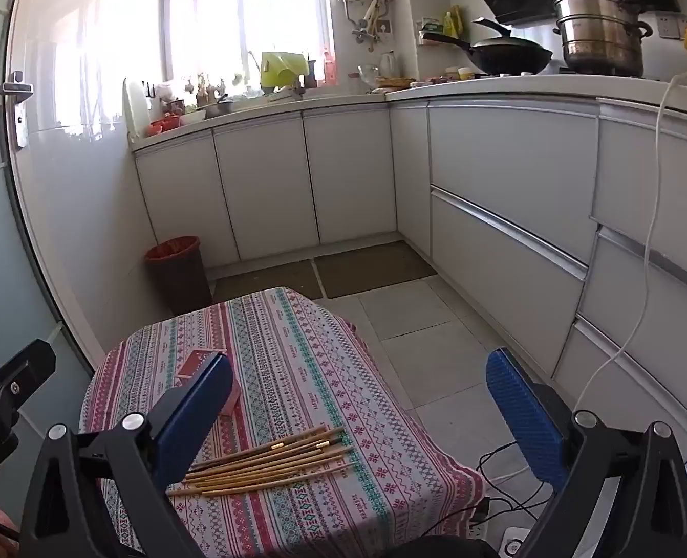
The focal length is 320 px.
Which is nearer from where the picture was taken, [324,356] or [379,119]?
[324,356]

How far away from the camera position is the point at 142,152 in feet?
3.696

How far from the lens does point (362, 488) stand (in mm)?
366

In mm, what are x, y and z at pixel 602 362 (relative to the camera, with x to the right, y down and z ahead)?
(527, 179, 467)

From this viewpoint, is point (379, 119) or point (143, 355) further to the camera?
point (379, 119)

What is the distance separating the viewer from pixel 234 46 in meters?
1.485

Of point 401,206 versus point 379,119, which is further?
point 401,206

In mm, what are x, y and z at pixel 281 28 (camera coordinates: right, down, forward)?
(-417, -1556, 1486)

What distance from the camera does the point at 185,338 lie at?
70.1 cm

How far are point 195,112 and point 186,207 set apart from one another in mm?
491

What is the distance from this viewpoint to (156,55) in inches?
51.19

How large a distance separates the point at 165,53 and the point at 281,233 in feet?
4.835

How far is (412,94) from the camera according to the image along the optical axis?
99.0cm

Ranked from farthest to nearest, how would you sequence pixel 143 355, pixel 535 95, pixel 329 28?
pixel 329 28 → pixel 143 355 → pixel 535 95

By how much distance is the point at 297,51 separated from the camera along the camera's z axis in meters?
1.441

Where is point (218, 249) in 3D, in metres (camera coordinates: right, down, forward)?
(-0.606, -0.139, 1.437)

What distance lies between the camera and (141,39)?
104.2 cm

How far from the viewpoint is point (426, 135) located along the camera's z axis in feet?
3.365

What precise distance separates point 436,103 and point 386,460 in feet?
3.312

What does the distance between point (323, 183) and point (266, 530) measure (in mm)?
1335

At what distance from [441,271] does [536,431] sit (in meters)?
1.229

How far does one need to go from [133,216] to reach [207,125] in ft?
1.649

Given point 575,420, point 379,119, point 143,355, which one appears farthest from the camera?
point 379,119
